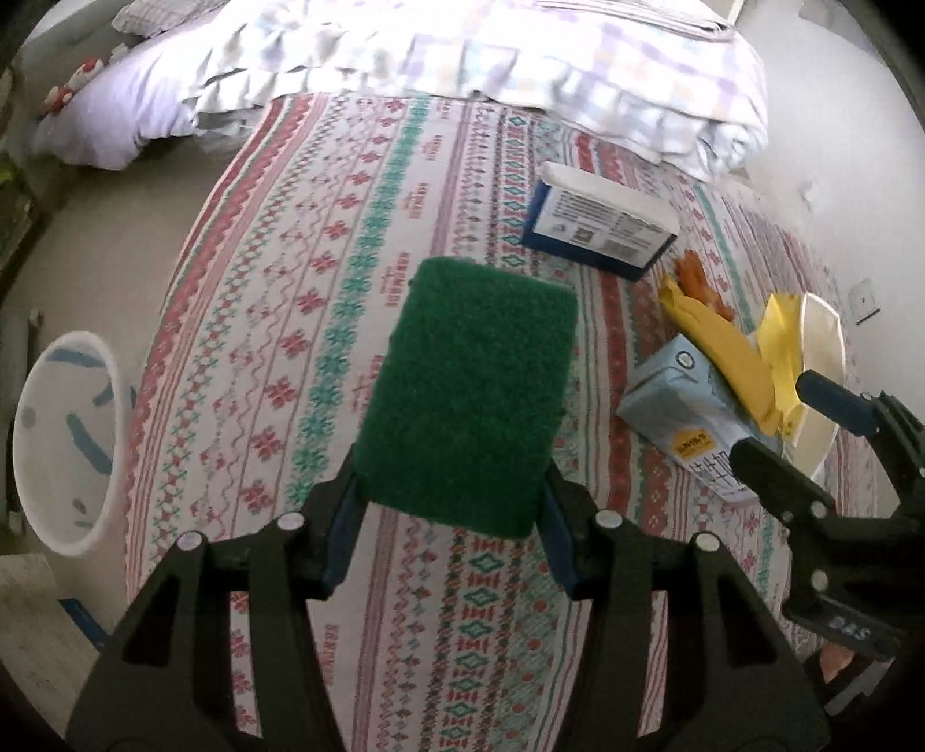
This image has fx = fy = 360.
Depth to the patterned bedspread near x=277, y=323, please. Tell me briefly. I'd estimate 19.0 cm.
the green-topped yellow sponge near x=468, y=394 how wide
Tell me briefly. 5.9 cm, roughly.
the green-topped yellow sponge near x=468, y=394 vs the light blue carton near x=676, y=405, which is further away
Tell me briefly. Probably the light blue carton.
Quick check: how far is the patterned bedspread near x=277, y=323 from the green-topped yellow sponge near x=468, y=394? Tell me briefly. ~13.8 cm
